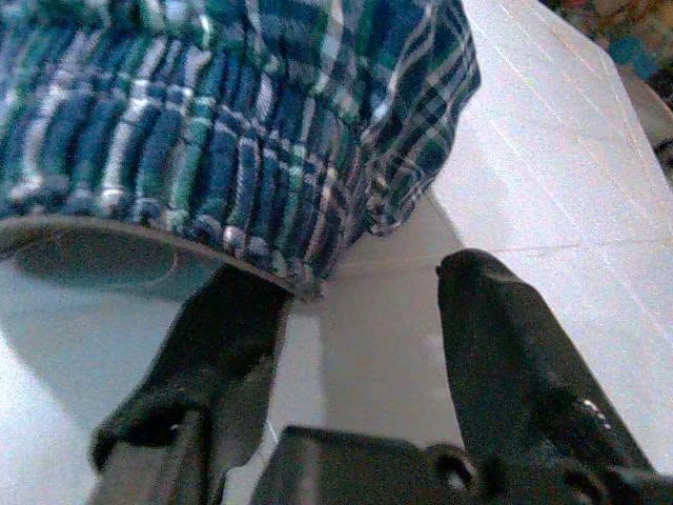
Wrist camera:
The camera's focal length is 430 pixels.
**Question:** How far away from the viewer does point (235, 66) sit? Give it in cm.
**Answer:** Approximately 7.1cm.

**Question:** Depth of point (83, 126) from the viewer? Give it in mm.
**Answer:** Approximately 62mm.

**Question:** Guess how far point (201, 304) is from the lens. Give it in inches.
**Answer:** Approximately 2.6in.

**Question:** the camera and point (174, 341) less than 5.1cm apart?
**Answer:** Nope.

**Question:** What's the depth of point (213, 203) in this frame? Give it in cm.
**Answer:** Approximately 6.5cm.

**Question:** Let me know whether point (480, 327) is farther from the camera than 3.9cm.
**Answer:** Yep.

